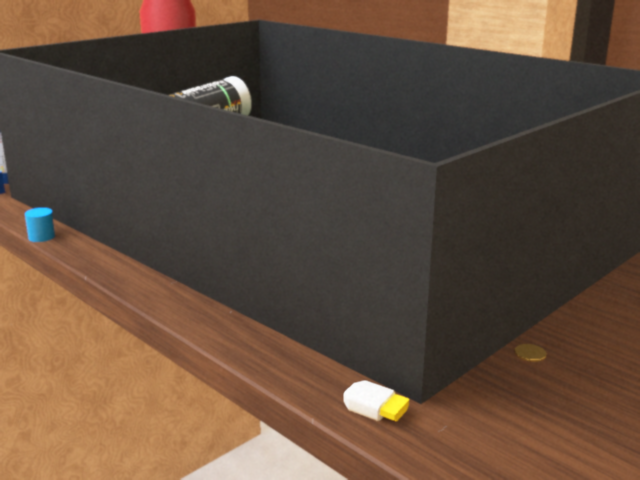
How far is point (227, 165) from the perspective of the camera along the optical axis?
60.2 cm

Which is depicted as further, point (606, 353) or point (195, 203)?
point (195, 203)

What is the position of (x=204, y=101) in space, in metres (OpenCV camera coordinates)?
(-0.133, -0.160, 0.887)

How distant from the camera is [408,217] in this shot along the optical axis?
0.487m

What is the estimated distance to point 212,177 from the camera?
62.0 centimetres

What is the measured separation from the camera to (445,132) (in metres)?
0.931

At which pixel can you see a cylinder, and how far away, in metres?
(40, 224), 0.778 metres

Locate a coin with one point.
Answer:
(530, 352)

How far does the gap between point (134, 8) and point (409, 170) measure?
0.890 metres

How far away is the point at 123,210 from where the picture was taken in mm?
734

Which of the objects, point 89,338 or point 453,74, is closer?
point 453,74

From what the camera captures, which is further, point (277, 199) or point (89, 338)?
point (89, 338)

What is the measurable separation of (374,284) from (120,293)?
0.864 ft

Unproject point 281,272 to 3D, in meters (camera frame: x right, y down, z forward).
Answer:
(-0.030, 0.025, 0.593)

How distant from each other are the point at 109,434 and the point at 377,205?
109.7cm

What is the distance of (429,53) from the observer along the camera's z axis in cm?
91.6

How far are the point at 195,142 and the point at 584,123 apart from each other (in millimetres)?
307

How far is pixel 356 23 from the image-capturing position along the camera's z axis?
4.139 meters

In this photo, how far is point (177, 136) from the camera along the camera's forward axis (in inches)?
25.12
